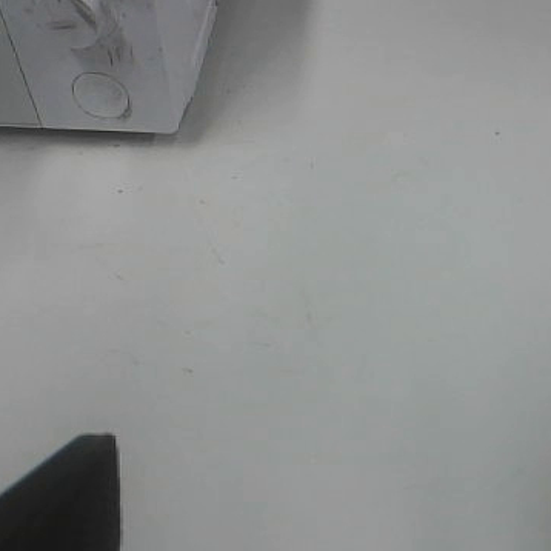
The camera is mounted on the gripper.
[request] how do i move the hand so it points straight at the microwave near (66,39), left/right and up/down
(Unit: inches)
[reply] 5.9 in left, 1.8 in up
[request] The gripper tips — how far from the round button near (100,94)? (Unit: inches)
[reply] about 17.2 in
[request] How far ahead along the tool axis is the microwave from the TCP? (Unit: inches)
[reply] about 14.6 in
